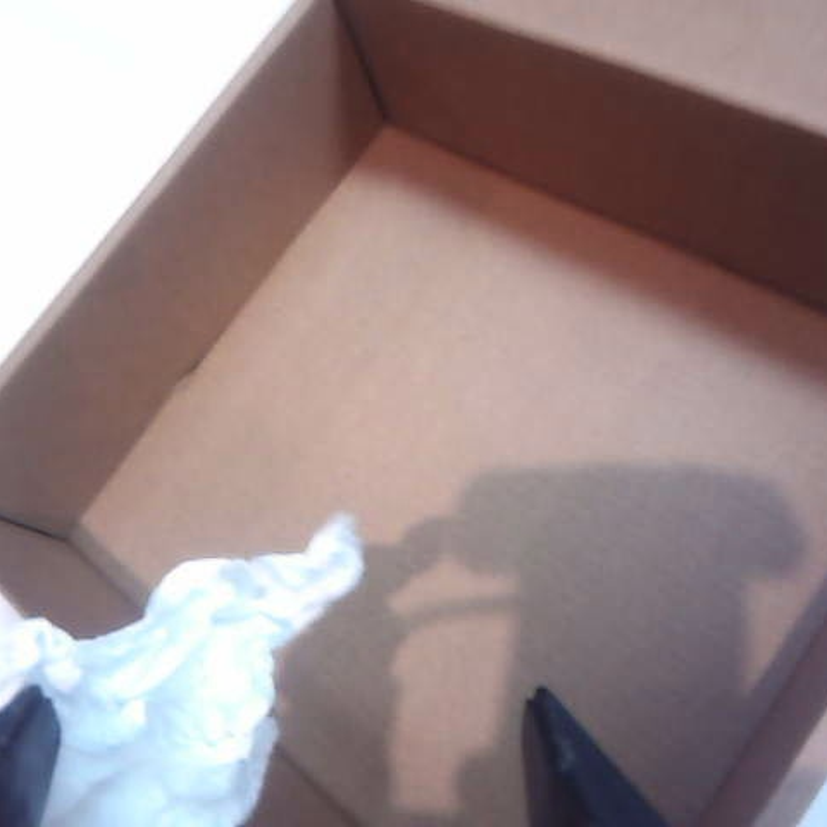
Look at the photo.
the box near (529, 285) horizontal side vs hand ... right
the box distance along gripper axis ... 16.2 cm
